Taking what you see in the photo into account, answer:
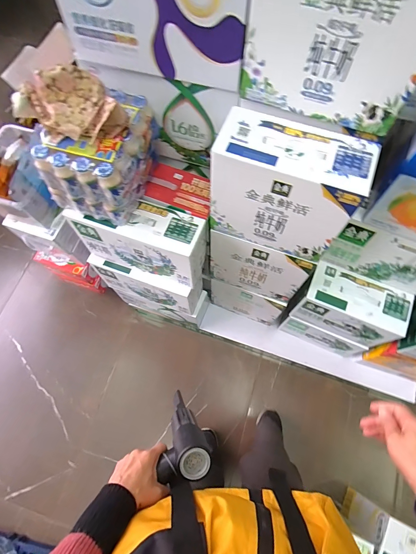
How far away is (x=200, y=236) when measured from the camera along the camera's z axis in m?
0.711

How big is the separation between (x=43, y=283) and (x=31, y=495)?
81.4 centimetres

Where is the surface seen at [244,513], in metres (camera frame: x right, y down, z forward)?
(0.045, 0.296, 0.383)

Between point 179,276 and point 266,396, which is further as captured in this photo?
point 266,396

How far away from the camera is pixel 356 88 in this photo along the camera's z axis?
0.470 meters

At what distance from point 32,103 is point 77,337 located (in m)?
1.024

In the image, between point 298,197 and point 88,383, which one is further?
point 88,383

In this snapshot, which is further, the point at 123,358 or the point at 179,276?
the point at 123,358

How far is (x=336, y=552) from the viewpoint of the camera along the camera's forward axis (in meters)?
0.361

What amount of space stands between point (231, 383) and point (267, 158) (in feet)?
3.199

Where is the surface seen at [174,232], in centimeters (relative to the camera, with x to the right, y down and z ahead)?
(-7.8, -10.2, 70.0)

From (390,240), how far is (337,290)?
20.4 centimetres

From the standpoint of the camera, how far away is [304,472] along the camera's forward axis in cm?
114.8

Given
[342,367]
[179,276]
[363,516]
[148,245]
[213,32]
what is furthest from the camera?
[342,367]

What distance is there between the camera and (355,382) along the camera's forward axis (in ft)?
3.928

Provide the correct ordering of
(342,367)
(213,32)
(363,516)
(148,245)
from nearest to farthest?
(213,32) < (148,245) < (363,516) < (342,367)

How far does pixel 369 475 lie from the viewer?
1.105 m

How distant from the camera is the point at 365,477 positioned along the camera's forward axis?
3.632ft

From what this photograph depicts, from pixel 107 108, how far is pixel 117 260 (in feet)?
1.452

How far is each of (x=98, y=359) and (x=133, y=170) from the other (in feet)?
3.115

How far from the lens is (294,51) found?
0.456 meters

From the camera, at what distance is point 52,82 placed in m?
0.496

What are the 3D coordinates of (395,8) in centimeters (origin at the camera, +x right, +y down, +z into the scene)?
(23.0, -33.1, 37.5)
